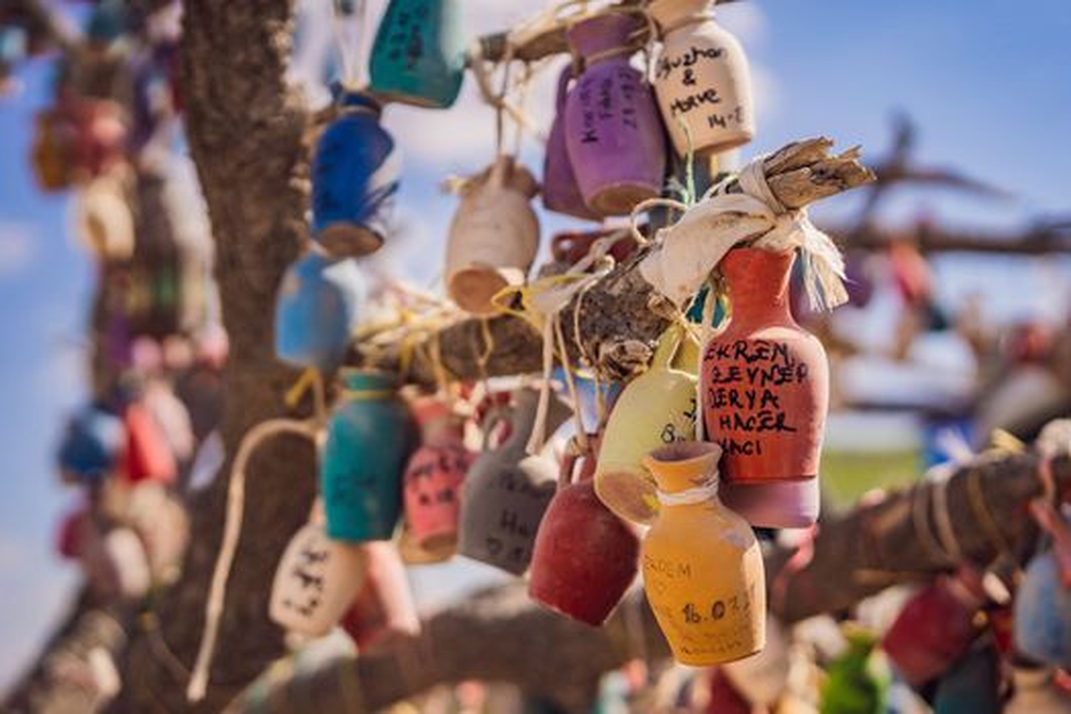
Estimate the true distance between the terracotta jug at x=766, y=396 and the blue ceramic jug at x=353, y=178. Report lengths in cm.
29.0

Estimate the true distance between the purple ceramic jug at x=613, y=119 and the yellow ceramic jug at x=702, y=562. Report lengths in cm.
20.9

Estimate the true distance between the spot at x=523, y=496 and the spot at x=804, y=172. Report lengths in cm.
20.7

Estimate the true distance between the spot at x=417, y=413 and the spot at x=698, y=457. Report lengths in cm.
29.3

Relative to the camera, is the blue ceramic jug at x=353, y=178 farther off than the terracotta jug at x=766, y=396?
Yes.

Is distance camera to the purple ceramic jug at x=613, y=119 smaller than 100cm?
Yes.

